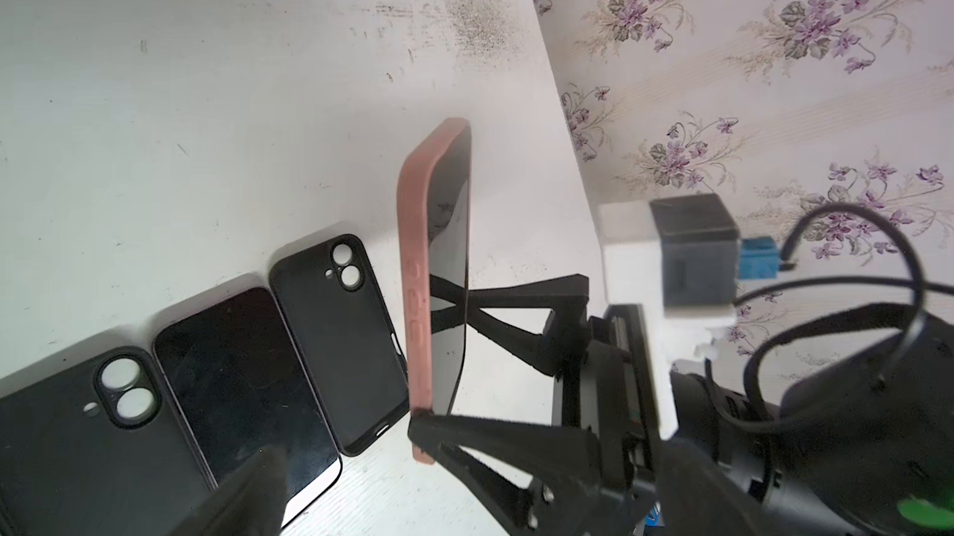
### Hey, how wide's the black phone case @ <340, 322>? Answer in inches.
3 inches

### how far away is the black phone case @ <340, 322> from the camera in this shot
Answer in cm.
32 centimeters

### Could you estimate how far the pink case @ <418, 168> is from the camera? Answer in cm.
14 centimeters

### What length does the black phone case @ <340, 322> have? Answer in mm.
150 millimeters

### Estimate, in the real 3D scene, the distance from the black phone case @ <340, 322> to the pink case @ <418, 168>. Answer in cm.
22 centimeters

